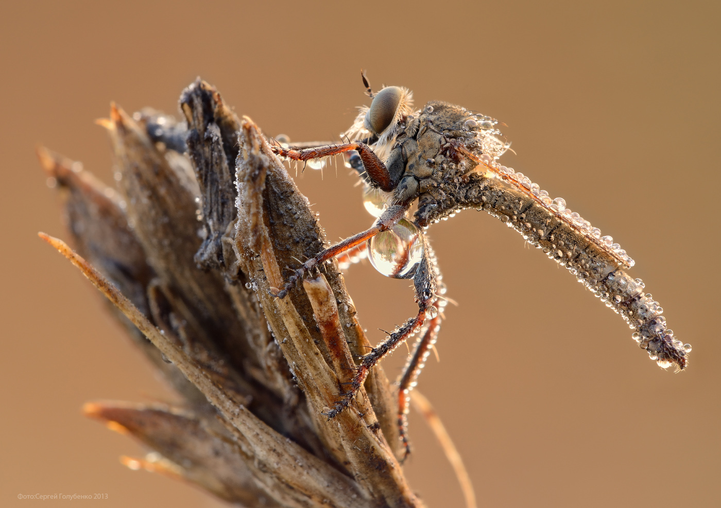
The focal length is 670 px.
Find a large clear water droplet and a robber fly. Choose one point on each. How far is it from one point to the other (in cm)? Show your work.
Large clear water droplet: at (396, 250), depth ≈ 2.3 cm
Robber fly: at (449, 187), depth ≈ 2.6 cm
Gap in the image plane ≈ 0.3 cm
Depth gap = 2.6 − 2.3 = 0.3 cm
Distance = √(gap in the image plane² + depth gap²) = √(0.3² + 0.3²) = 0.4 cm
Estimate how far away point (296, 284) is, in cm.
1.8
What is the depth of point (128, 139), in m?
0.022
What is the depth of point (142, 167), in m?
0.022
